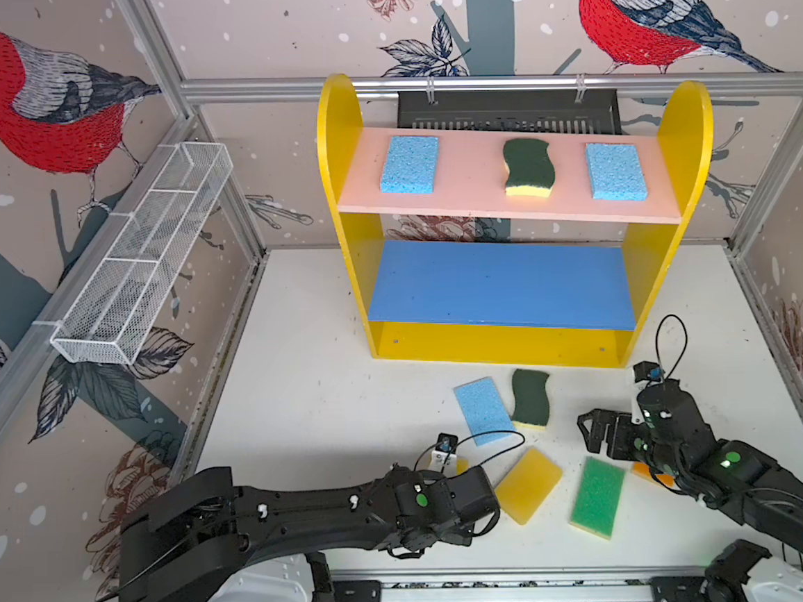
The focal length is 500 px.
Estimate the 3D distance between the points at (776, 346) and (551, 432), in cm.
56.7
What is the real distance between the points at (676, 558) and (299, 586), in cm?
56.7
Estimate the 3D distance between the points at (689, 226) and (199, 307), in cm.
93.5
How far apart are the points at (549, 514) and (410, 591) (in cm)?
24.8
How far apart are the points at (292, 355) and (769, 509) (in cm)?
86.1
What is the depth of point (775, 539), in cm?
54.8
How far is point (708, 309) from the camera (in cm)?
111.4
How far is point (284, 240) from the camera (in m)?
1.260
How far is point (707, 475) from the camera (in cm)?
58.8
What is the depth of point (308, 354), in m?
1.041
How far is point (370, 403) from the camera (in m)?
0.973
